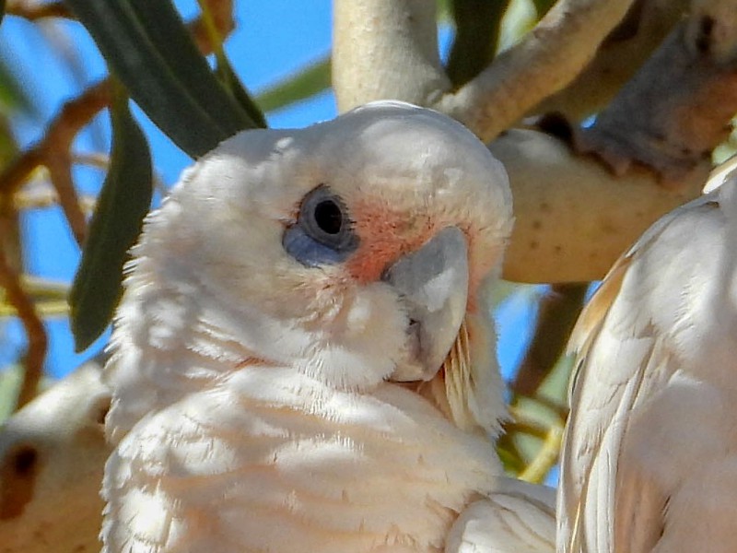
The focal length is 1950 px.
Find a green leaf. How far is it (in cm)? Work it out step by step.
Pixel: (111, 229)
Endpoints: (84, 348), (126, 98)
Size in the image = sqrt((126 - 84)^2 + (348 - 98)^2) = 254 px
Actual size: about 6.0 cm
Depth = focal length * actual size / size in the image = 1950 * 6.0 / 254 = 46.1 cm
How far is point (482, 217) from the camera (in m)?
0.41
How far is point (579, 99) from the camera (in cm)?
54.2
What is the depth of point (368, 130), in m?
0.41
